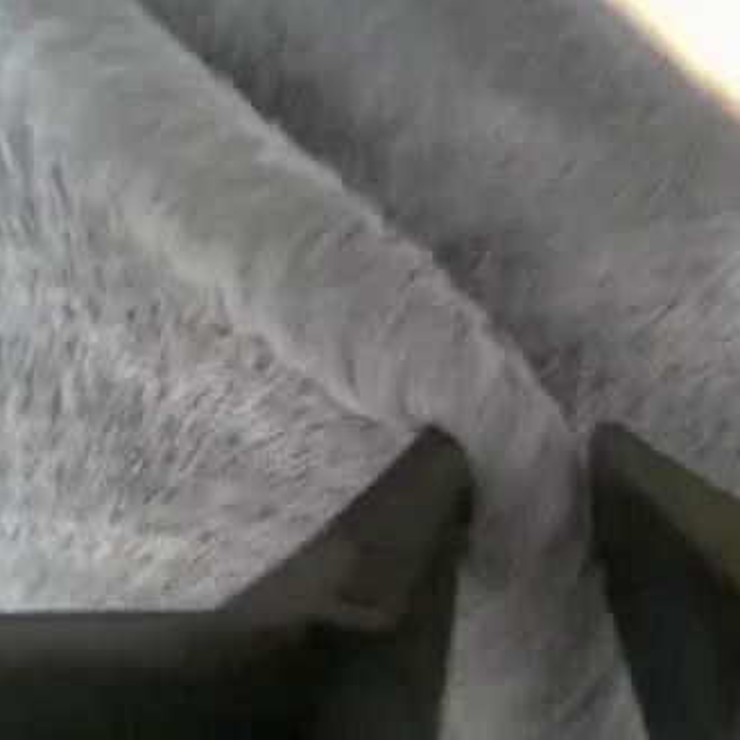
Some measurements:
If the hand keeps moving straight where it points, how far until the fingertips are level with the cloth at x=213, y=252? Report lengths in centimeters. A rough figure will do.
Looks like 1 cm.
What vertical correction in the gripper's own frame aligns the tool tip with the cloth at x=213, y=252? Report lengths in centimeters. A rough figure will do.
The gripper should go 3 cm up.
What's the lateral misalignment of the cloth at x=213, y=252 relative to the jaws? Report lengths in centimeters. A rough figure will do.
Something like 5 cm to the left.
